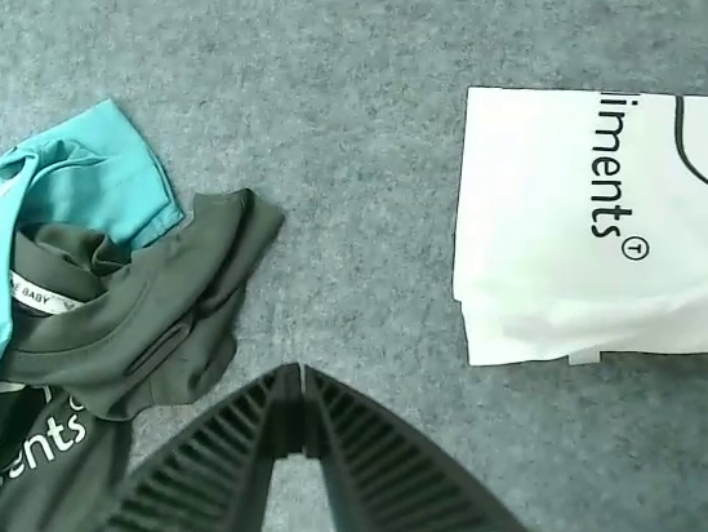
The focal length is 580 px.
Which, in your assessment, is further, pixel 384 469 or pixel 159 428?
pixel 159 428

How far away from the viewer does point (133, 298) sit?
29.3 centimetres

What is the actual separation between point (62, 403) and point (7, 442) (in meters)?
0.03

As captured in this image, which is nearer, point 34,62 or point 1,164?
point 1,164

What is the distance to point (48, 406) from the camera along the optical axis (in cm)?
28.8

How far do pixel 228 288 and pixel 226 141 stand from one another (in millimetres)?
92

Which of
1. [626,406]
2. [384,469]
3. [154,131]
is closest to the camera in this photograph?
[384,469]

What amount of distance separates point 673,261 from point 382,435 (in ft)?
0.76

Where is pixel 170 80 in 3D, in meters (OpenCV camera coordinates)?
(-0.112, -0.113, 0.357)

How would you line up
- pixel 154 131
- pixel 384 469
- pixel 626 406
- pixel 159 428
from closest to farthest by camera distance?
pixel 384 469 → pixel 626 406 → pixel 159 428 → pixel 154 131

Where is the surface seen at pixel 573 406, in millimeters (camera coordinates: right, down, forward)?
(105, 67, 281)

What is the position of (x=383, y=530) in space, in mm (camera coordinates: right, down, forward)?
(4, 38, 84)

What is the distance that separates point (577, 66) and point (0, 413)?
34.2cm

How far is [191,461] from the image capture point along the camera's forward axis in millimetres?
96

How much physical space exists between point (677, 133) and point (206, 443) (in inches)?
11.35

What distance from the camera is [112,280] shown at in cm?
30.3

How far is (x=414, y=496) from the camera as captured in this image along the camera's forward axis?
0.295 ft

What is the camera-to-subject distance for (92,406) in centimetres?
28.0

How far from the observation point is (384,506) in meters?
0.09

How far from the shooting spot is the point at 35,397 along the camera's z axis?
28.8 centimetres

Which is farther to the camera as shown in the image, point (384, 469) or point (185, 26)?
point (185, 26)

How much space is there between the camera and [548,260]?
295 mm
